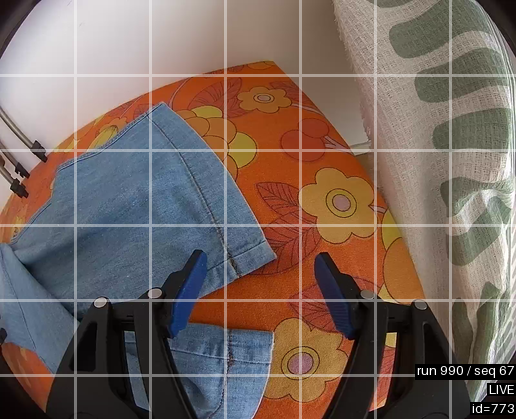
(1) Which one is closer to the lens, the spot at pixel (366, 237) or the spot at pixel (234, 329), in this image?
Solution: The spot at pixel (234, 329), I think.
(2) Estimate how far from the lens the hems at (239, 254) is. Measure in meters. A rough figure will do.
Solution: Maybe 0.14 m.
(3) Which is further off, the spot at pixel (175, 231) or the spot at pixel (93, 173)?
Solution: Probably the spot at pixel (93, 173).
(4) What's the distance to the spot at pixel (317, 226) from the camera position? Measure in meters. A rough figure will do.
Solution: It's roughly 0.16 m from the lens.
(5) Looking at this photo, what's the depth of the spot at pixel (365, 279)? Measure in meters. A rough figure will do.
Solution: About 0.14 m from the camera.
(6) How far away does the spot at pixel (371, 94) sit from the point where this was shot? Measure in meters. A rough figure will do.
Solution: The camera is 0.12 m from the spot at pixel (371, 94).
